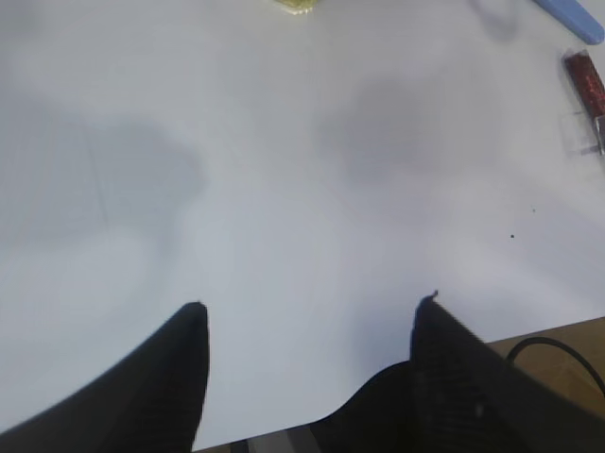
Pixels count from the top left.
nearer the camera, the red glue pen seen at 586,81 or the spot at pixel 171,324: The spot at pixel 171,324.
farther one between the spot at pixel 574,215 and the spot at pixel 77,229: The spot at pixel 574,215.
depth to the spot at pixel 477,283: 32 cm.
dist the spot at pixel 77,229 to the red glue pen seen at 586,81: 34 cm.
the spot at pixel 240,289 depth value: 29 cm.
